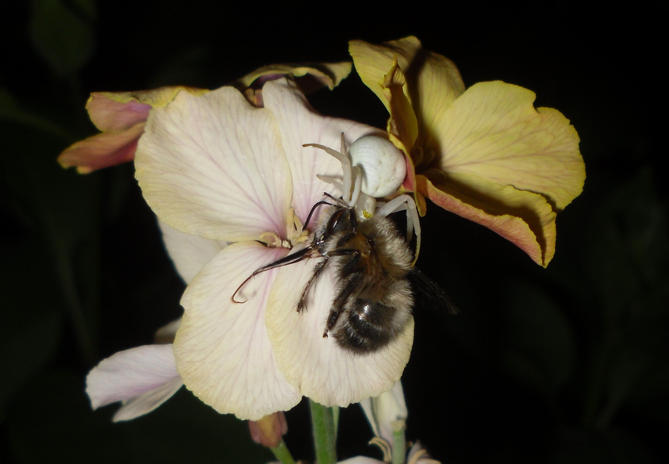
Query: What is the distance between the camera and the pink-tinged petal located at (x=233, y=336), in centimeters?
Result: 7.8 cm
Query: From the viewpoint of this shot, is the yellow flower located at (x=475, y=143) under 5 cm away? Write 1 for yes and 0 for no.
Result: 0
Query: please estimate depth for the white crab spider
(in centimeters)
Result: 7.5 cm
